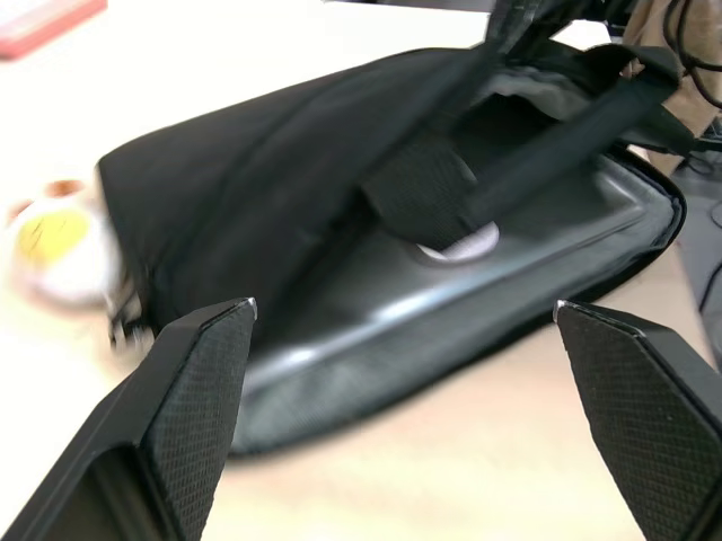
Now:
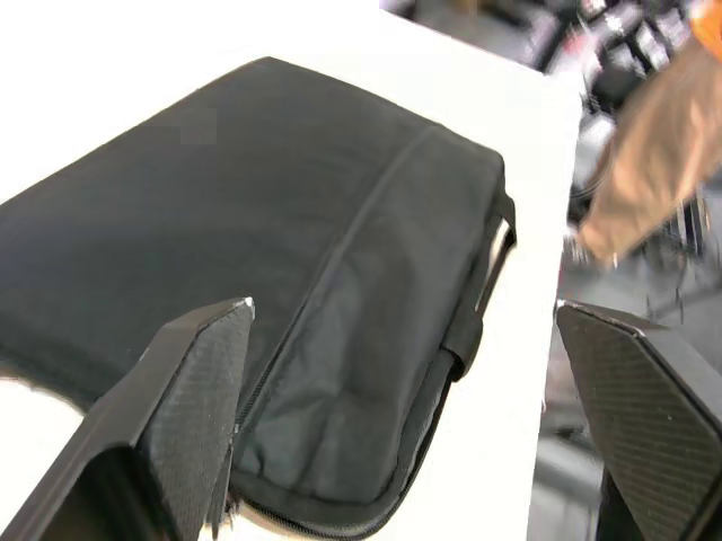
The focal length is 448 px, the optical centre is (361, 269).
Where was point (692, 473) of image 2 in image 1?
on the gripper
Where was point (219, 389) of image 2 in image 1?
on the gripper
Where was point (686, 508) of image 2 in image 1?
on the gripper
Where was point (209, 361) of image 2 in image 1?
on the gripper
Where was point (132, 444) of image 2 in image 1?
on the gripper
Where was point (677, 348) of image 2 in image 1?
on the gripper
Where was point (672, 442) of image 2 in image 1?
on the gripper
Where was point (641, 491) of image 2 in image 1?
on the gripper
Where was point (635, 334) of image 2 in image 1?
on the gripper
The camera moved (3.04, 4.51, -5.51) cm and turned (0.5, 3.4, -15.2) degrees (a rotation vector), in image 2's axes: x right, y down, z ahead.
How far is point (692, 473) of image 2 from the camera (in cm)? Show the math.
Match in image 1: it moves with the camera, so can't triangulate
Depth: about 6.4 cm
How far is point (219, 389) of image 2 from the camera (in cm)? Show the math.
Match in image 1: it moves with the camera, so can't triangulate
Depth: about 8.5 cm
